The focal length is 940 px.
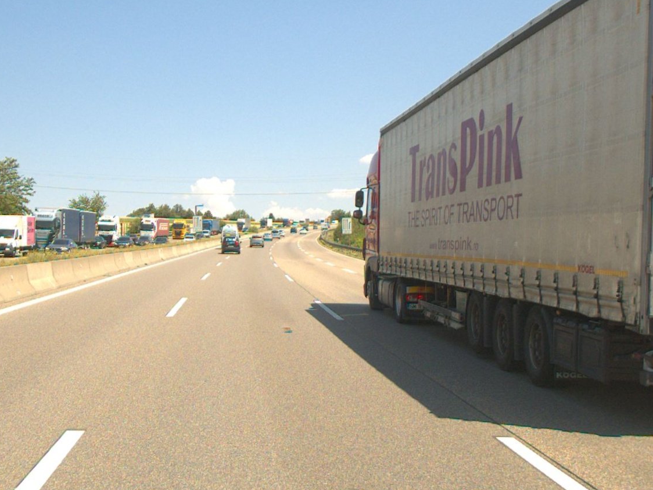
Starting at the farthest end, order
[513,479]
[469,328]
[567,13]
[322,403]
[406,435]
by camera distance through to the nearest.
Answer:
[469,328] > [567,13] > [322,403] > [406,435] > [513,479]

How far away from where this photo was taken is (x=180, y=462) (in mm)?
6526

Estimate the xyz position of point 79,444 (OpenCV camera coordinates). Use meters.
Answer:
(-1.87, 1.45, 7.02)

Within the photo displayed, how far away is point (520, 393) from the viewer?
10227 mm

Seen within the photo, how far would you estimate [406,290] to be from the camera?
17785 millimetres

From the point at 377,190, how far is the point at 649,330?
1482 cm

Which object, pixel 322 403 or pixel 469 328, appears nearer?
pixel 322 403

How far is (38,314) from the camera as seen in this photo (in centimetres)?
1858

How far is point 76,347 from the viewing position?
13295 mm

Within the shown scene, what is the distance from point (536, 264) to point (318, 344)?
14.7 ft

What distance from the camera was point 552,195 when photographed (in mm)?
10483

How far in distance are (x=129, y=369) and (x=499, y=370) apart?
4.61 meters

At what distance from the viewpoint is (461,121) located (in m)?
14.5

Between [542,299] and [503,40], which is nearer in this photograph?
[542,299]

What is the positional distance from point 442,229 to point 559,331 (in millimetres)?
5557

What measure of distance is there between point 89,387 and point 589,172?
5.49 m

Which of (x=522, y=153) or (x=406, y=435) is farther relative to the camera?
(x=522, y=153)

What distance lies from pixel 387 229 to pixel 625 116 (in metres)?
12.1

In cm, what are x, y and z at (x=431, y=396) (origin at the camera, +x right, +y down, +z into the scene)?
(107, 148, 972)

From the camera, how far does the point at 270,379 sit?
10.6 meters

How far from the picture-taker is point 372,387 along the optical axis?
1032 centimetres

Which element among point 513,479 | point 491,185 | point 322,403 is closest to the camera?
point 513,479

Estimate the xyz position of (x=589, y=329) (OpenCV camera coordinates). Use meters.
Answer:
(2.58, 0.80, 9.55)
